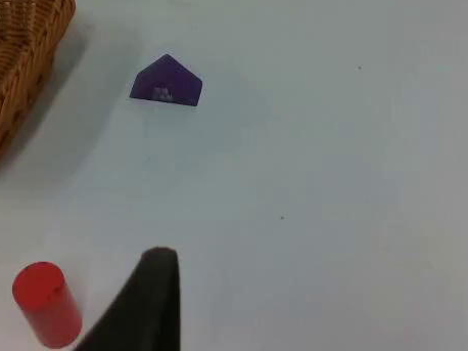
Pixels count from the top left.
Looking at the purple block, how wide is it? A rough figure will do. Answer: 37mm
Next: overall length of the purple block. A rough figure will do. Answer: 54mm
How far into the scene is the purple block, counting from the camera? A rough figure will do. Answer: 500mm
how far is it the purple block located at x=167, y=82 to the basket located at x=54, y=13
A rough figure will do. Answer: 104mm
